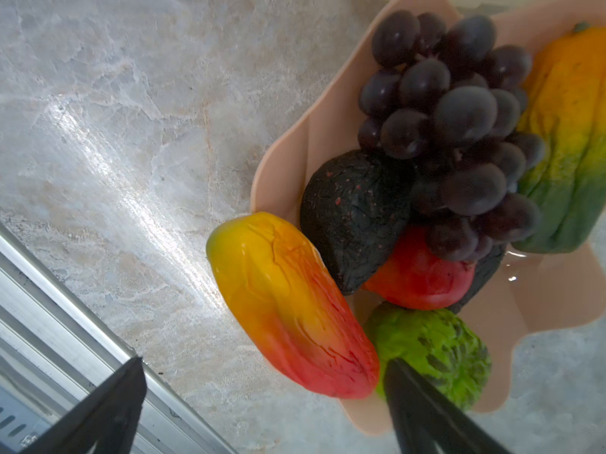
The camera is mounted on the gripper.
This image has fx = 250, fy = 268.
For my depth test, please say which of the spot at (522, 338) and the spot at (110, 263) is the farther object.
The spot at (522, 338).
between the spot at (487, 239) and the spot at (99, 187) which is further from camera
The spot at (99, 187).
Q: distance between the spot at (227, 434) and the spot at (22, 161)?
10.6 inches.
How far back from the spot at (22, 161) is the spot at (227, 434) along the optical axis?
3.9 inches.
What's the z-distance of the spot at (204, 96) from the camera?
6.4 inches.
